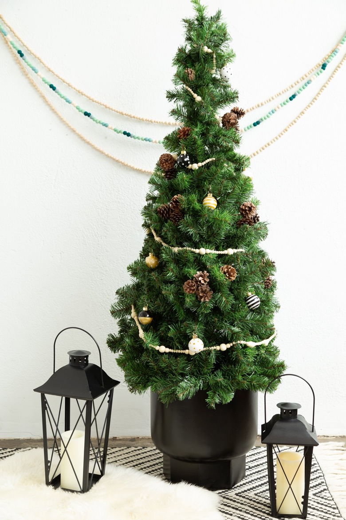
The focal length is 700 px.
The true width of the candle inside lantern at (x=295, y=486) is 0.08 m.
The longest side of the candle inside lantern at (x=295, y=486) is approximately 0.17 m.
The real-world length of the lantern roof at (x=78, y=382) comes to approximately 0.24 m.
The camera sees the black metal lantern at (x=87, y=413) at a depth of 1.97 m.
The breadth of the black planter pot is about 0.30 m.
